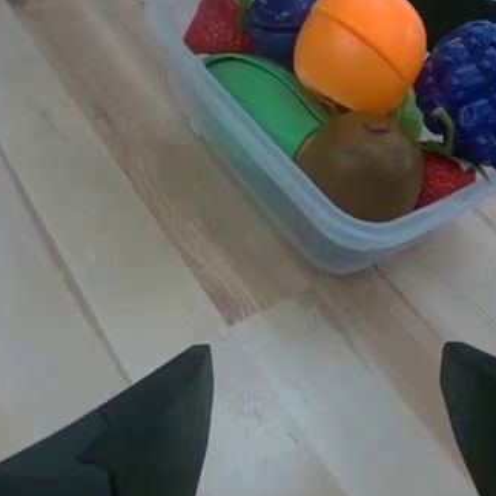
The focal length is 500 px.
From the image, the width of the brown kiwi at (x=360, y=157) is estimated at 4.8 cm.
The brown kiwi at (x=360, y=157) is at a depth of 18.4 cm.
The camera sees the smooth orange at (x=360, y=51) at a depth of 18.9 cm.
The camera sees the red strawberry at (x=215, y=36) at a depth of 24.1 cm.
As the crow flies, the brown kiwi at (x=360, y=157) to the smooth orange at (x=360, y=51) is 4.2 cm.
